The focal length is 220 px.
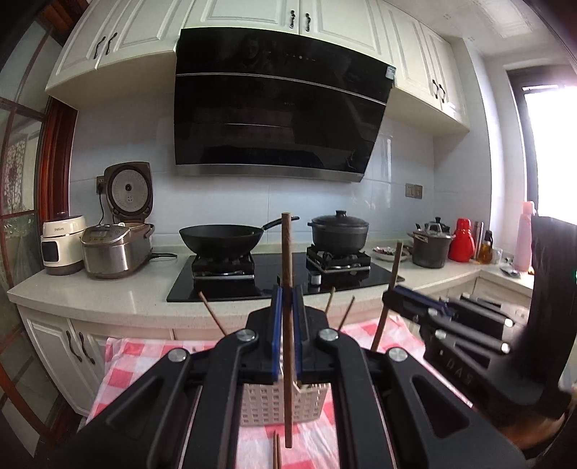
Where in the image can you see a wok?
(220, 237)

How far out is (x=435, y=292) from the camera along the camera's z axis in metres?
0.70

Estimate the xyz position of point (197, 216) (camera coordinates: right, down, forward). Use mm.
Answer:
(-432, -103, 1009)

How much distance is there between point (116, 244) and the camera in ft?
1.95

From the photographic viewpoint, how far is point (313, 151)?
0.94 metres

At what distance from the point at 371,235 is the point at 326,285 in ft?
2.39

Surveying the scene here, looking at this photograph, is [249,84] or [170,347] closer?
[170,347]

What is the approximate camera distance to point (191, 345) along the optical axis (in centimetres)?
49.0

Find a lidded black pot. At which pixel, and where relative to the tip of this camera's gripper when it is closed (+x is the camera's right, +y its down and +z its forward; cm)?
(341,231), offset (19.5, -5.9, 66.2)

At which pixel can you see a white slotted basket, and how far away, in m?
[267,403], 0.269 m

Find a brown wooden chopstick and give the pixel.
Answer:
[286,252]

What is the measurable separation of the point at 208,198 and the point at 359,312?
820mm

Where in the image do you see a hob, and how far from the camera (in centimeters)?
(267, 284), 69.7 centimeters

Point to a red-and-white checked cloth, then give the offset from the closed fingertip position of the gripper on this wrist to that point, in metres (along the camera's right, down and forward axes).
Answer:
[144, 360], offset (-0.347, 0.263, 0.263)

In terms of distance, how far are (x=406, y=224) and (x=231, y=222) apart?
1123 mm

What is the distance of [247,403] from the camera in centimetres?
26.2

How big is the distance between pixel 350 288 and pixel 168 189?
0.90m

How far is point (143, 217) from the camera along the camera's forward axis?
33.97 inches

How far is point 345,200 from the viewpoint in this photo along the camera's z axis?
119.9 centimetres

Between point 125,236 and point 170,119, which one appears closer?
point 125,236

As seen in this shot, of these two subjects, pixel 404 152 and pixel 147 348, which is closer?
pixel 147 348

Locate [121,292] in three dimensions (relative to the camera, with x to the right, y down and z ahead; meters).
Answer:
(-0.516, 0.170, 0.535)

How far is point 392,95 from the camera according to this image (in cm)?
85.0
